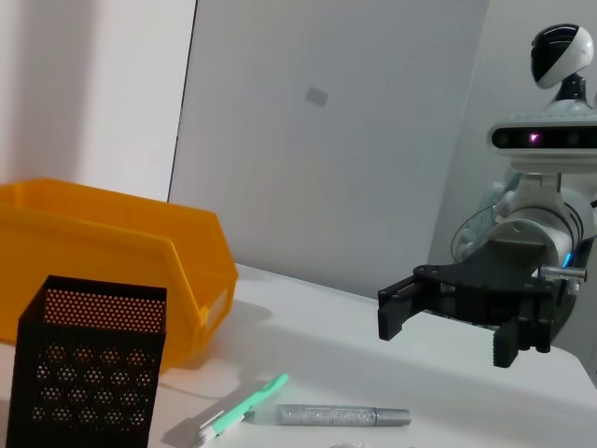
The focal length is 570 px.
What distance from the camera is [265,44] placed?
2.671ft

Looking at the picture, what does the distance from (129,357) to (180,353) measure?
0.531 feet

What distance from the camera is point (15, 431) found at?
0.292m

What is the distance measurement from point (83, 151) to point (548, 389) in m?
0.565

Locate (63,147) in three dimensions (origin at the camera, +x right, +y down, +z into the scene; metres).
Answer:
(-0.239, -0.083, 0.602)

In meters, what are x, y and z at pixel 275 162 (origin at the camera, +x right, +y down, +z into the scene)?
(-0.024, -0.094, 0.838)

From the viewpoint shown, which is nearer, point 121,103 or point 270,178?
point 121,103

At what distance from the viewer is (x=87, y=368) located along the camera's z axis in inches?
11.53

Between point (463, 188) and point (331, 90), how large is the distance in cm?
175.4

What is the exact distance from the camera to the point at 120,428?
0.995 feet

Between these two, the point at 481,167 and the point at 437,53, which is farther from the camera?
the point at 481,167

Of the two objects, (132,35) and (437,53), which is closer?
(132,35)

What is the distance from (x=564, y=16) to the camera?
88.87 inches

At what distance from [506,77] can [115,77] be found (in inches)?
80.02

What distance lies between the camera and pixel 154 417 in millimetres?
414

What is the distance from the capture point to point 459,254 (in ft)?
6.616

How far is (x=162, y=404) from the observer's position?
43.2cm

